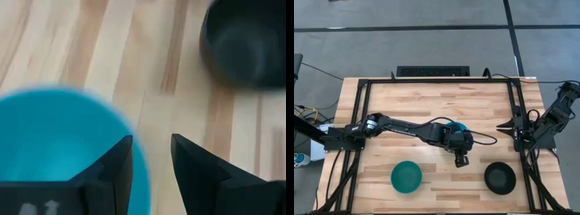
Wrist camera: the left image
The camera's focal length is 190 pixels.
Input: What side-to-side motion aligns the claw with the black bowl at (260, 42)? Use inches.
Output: 7.2 inches right
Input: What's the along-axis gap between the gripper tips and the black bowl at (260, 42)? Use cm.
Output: 21.2 centimetres
